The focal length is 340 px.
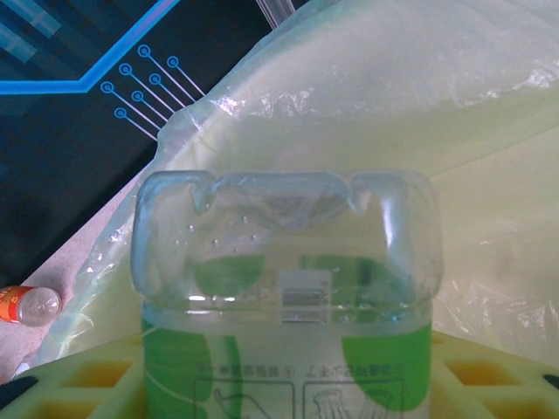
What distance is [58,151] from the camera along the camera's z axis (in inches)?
19.83

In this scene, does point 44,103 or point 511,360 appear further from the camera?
point 44,103

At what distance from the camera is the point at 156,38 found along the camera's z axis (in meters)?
0.469

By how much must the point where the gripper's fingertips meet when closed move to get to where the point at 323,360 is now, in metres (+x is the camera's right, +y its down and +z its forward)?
(0.005, -0.011, -0.039)

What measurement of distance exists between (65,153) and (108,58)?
0.160 metres

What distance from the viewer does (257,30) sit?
0.535 metres

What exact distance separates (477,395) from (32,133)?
1.895ft

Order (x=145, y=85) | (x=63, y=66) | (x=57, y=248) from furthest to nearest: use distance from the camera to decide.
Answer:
(x=57, y=248) → (x=145, y=85) → (x=63, y=66)

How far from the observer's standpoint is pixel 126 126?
53.2 centimetres

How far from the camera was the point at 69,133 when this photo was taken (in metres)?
0.496

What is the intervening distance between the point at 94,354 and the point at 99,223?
57.3cm

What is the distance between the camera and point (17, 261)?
0.594 metres

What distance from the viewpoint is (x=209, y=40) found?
1.665 feet

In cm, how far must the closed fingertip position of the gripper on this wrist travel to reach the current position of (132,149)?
55.1

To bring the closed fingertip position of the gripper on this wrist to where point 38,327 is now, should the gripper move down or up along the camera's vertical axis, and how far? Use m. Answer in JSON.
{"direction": "down", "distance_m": 0.151}

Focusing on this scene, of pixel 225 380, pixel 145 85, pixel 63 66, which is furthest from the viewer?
pixel 145 85

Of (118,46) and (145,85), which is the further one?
(145,85)

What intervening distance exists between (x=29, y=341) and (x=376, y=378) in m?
0.672

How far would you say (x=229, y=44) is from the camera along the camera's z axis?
1.730 feet

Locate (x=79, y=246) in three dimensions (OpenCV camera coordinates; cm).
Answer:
(-34.4, 5.7, 57.8)

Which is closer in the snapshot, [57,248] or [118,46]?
[118,46]

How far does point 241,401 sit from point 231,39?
561 mm

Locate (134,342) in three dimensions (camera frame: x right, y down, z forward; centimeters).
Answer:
(-3.3, 2.9, 7.7)

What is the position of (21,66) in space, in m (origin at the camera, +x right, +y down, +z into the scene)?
(-0.317, -0.179, 0.414)

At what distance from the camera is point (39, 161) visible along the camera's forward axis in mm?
500

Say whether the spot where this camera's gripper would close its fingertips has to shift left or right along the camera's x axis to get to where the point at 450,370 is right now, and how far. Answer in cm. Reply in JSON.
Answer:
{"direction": "right", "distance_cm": 3.2}

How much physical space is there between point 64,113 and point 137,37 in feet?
0.485
